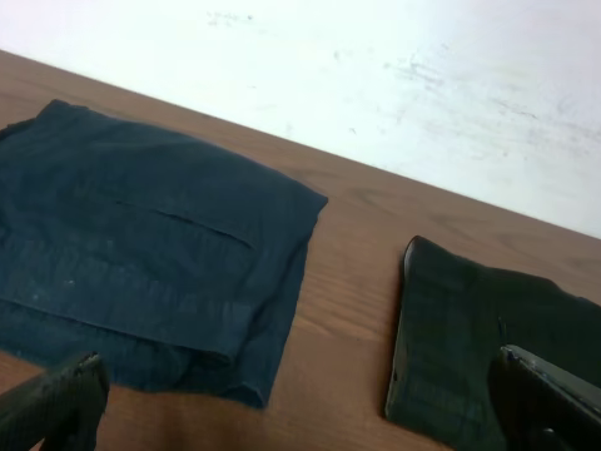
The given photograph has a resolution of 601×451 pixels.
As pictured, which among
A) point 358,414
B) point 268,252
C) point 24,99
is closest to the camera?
point 358,414

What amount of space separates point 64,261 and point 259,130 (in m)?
0.39

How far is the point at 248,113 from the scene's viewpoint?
1.914 ft

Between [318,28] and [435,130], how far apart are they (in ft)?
0.68

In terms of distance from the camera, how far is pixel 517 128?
0.55m

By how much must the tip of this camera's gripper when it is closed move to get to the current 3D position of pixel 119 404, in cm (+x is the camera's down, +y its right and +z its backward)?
(6.7, -10.1, -13.3)

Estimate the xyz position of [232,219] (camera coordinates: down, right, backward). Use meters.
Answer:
(-0.004, -0.054, -0.321)

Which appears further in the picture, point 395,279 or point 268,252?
point 395,279

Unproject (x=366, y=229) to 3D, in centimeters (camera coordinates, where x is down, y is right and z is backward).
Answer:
(0.5, 7.3, -45.6)

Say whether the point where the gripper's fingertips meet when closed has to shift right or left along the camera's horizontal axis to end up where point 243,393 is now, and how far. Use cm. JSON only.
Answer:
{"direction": "left", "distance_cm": 3.4}

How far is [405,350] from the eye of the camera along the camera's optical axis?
0.29 metres

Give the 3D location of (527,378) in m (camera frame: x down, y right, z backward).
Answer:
(0.031, 0.046, -0.081)

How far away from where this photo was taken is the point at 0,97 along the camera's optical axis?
1.562ft

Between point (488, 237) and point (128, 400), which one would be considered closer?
point (128, 400)

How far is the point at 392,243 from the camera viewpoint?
45.0 cm

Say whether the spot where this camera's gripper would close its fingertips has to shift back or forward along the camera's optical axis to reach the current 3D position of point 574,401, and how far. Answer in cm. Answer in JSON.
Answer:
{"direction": "back", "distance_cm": 2.6}

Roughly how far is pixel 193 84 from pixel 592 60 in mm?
515

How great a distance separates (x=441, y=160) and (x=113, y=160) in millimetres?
439

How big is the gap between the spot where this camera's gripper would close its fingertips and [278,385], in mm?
188

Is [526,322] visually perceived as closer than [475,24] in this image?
Yes

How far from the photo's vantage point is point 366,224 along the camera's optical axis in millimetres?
466

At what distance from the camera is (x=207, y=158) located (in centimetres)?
37.4

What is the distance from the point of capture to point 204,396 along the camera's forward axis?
0.25 meters

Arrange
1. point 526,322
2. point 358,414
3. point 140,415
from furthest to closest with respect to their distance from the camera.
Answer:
point 526,322
point 358,414
point 140,415

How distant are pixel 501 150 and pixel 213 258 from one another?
1.498 ft

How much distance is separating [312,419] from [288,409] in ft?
0.05

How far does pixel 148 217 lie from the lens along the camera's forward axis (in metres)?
0.29
